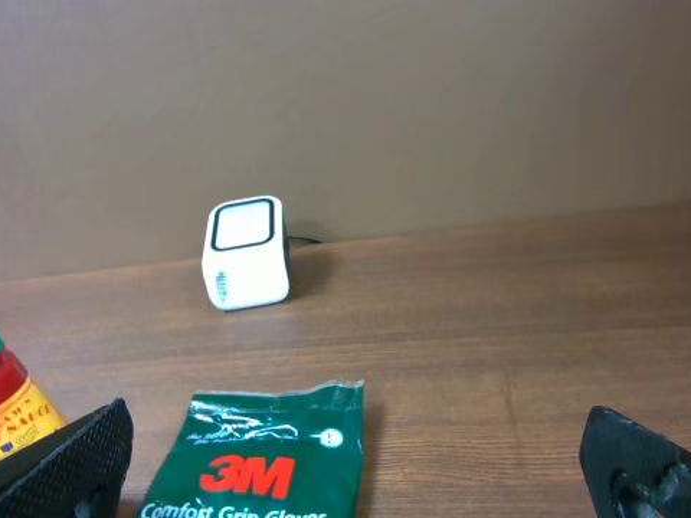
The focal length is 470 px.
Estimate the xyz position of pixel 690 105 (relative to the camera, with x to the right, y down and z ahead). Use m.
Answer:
(0.400, -0.178, 0.526)

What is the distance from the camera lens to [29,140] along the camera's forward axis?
0.62m

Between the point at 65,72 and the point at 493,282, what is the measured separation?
1.842 ft

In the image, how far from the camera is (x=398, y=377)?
378 millimetres

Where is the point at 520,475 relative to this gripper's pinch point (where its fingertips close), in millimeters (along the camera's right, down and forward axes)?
(104, 97, 186)

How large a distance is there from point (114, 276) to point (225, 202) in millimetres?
221

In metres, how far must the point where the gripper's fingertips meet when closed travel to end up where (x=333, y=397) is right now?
0.26

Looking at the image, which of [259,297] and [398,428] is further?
[259,297]

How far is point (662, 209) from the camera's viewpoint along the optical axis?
1.854 ft

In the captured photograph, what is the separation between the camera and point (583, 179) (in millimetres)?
578

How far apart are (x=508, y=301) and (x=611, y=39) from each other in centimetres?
31.8

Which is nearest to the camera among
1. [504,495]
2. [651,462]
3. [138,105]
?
[651,462]

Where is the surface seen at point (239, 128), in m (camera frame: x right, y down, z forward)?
(-0.132, -0.163, 0.586)

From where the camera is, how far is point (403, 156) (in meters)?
0.58

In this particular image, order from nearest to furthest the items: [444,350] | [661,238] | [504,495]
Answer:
[504,495] < [444,350] < [661,238]

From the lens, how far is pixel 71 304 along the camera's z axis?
60.8 centimetres

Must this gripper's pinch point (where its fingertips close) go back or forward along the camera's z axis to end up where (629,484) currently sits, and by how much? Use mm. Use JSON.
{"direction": "back", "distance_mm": 17}

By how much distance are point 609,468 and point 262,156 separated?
565 millimetres

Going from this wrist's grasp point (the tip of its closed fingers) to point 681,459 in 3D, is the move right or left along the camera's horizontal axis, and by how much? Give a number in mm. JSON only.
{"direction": "right", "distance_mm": 48}

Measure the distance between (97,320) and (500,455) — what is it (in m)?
0.48

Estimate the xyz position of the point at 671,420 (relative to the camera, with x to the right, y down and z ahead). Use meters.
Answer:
(0.212, 0.105, 0.296)

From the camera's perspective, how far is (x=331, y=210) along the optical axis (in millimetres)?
627

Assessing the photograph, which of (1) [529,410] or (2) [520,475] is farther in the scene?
(1) [529,410]

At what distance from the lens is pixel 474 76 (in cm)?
53.3

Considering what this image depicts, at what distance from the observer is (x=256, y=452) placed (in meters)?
0.31

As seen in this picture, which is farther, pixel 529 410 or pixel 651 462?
pixel 529 410

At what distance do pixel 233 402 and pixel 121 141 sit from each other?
0.41m
